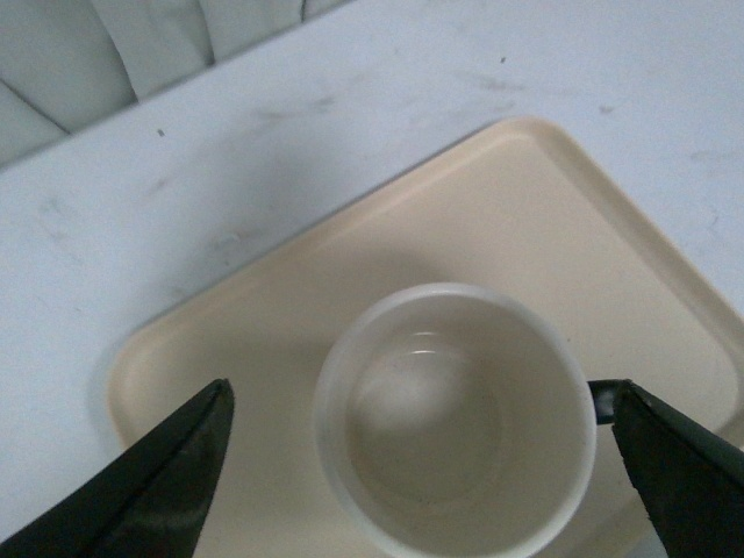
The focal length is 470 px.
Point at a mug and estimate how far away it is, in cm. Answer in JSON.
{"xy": [453, 419], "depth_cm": 23.6}
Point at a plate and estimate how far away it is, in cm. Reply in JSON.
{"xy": [512, 221], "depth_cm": 27.6}
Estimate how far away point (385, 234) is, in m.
0.273
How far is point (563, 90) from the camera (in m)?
0.312
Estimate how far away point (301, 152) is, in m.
0.296
